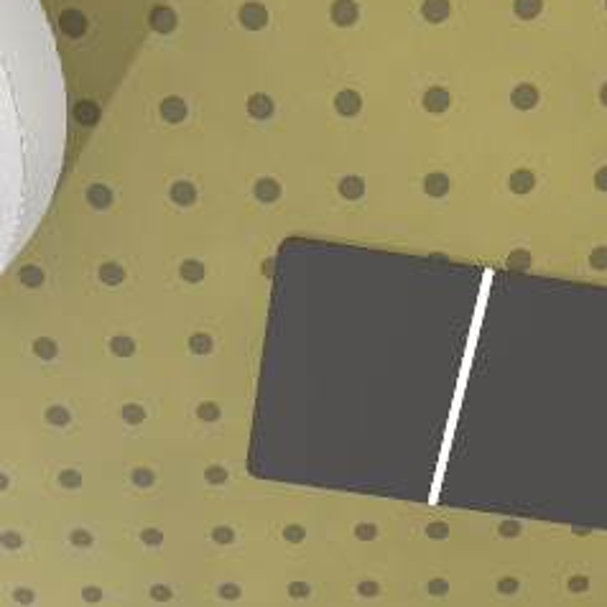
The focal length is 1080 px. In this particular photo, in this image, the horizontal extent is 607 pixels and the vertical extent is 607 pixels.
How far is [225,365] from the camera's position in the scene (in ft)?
0.70

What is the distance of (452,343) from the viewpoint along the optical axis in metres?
0.21

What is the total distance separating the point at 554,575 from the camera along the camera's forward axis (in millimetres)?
230

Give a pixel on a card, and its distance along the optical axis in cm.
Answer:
(475,386), 21.1 cm

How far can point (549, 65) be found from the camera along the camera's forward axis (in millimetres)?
185

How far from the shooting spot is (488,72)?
0.19 m
